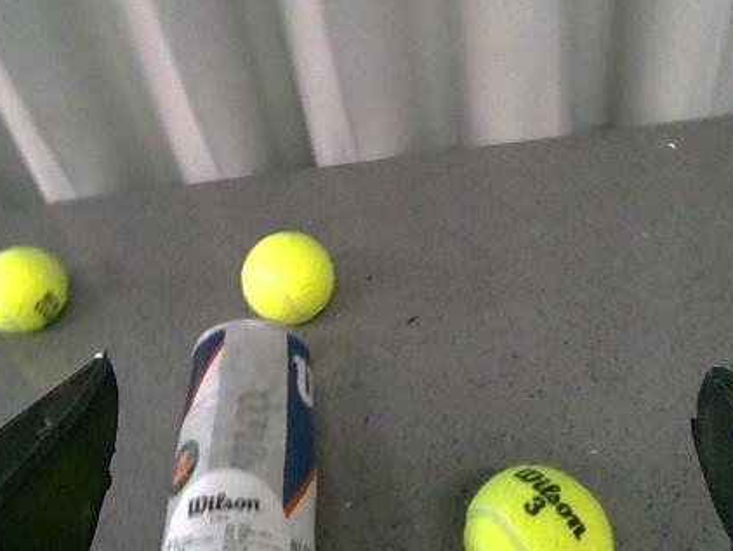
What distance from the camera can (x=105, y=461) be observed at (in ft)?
0.31

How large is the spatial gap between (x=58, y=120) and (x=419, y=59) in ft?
1.16

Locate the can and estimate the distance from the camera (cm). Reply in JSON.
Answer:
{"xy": [244, 482], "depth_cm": 33.5}

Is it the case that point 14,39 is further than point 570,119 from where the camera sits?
No

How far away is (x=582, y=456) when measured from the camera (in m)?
0.40

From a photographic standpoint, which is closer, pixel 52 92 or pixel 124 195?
pixel 52 92

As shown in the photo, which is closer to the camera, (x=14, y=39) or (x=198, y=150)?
(x=14, y=39)

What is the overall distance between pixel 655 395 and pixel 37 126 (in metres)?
0.58

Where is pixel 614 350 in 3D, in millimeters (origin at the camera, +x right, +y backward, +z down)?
(160, -457, 48)

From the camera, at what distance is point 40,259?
0.55 m

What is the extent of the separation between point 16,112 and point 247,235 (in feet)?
0.84

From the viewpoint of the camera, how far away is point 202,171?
0.69 m

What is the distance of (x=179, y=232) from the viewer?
2.100 ft

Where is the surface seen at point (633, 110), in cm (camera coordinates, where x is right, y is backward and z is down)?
(25.8, -66.9, -16.0)

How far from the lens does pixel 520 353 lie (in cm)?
46.5

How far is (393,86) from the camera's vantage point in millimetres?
636

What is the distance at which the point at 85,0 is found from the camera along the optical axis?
1.947 ft

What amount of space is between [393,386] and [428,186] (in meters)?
0.24
